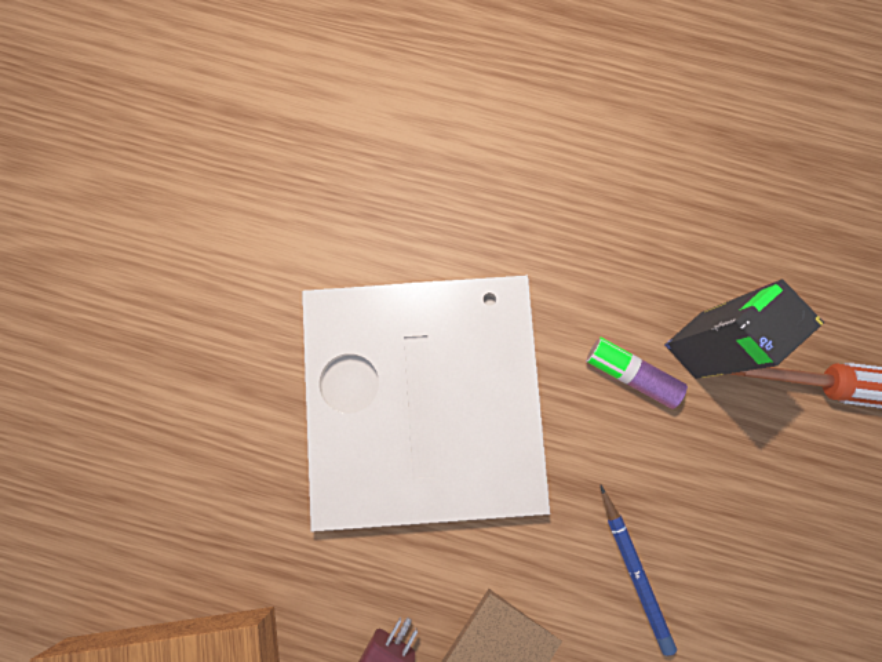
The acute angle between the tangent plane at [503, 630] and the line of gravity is 78°.
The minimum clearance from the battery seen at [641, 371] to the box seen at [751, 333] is 1.1 cm.
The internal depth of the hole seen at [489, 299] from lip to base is 1.2 cm.
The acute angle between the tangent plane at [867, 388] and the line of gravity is 82°.
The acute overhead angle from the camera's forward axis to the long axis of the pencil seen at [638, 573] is 21°.
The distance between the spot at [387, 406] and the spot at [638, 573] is 21.0 cm.
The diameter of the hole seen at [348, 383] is 4.3 cm.
